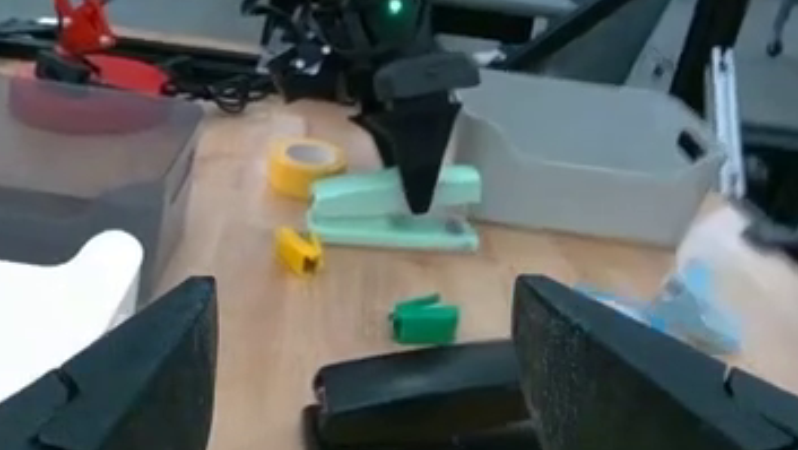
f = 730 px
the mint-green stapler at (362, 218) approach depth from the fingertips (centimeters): 36
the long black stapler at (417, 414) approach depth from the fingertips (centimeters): 16
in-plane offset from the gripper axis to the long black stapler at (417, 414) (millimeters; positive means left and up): [-40, -144]
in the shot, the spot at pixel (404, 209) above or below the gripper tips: above
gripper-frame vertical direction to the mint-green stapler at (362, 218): down
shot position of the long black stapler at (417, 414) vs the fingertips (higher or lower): lower
